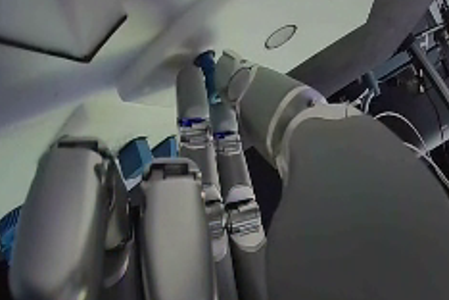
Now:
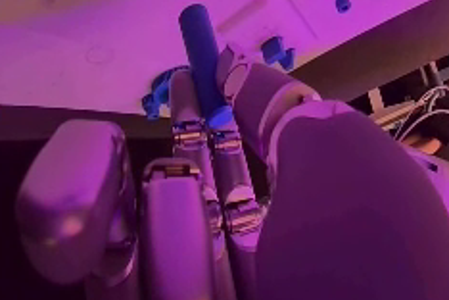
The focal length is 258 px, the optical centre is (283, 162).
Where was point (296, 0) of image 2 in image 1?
[145, 93]
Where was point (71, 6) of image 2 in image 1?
out of view
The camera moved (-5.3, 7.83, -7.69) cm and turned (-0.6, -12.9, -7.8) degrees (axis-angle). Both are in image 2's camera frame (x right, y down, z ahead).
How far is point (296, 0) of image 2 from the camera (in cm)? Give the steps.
Same point in image 1: (145, 93)
Lens distortion: too large to triangulate
Depth by eye ≈ 22.0 cm
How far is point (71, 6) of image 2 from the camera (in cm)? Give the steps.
Same point in image 1: out of view, so can't triangulate
Depth by eye ≈ 12.5 cm
